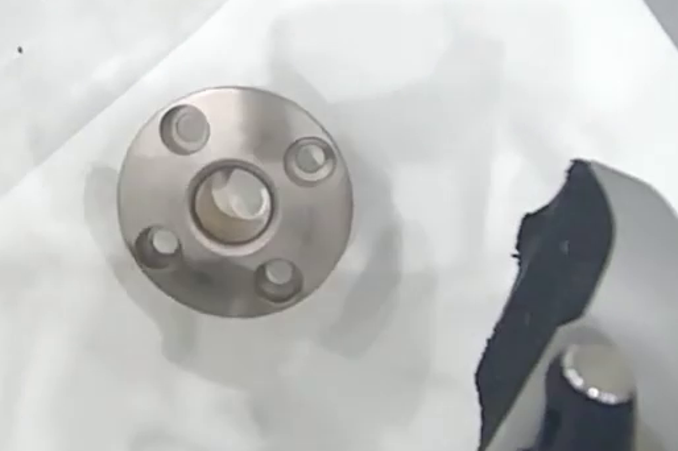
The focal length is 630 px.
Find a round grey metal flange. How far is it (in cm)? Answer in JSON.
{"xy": [230, 190], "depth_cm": 14.9}
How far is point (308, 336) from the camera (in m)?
0.18
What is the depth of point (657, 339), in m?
0.07
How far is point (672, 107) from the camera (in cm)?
14.9
